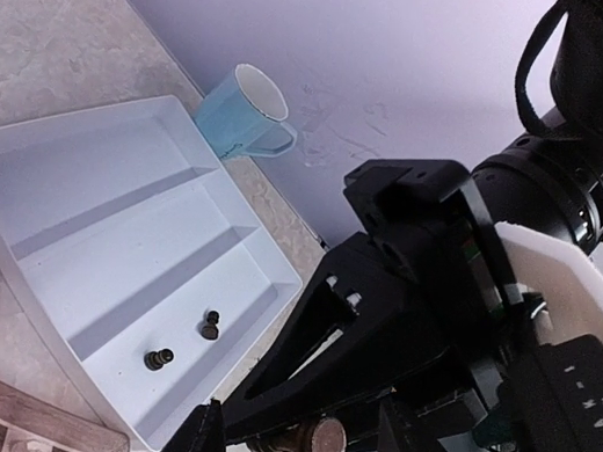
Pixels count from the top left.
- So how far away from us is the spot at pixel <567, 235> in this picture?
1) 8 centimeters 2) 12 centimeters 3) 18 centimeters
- 2) 12 centimeters
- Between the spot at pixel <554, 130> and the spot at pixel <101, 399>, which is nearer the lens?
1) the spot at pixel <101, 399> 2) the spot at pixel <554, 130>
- 2) the spot at pixel <554, 130>
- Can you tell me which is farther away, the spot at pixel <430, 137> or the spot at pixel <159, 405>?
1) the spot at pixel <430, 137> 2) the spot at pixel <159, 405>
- 1) the spot at pixel <430, 137>
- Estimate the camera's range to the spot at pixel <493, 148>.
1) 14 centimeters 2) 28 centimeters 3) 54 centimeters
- 3) 54 centimeters
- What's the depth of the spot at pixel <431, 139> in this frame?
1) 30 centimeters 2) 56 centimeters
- 2) 56 centimeters
